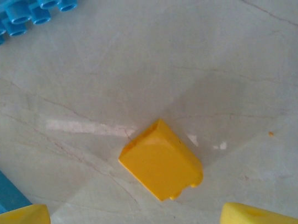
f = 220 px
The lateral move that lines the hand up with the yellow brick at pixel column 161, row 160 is 0.6 inches right.
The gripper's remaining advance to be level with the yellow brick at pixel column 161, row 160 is 1.3 inches.
